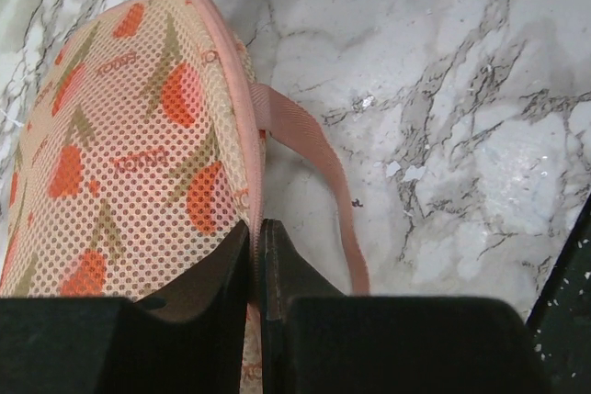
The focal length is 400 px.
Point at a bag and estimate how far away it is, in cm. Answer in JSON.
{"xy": [136, 185], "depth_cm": 15.7}
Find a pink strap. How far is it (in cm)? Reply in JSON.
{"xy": [282, 118], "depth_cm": 19.3}
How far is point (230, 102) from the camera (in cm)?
16.0
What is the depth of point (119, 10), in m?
0.200
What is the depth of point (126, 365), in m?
0.032
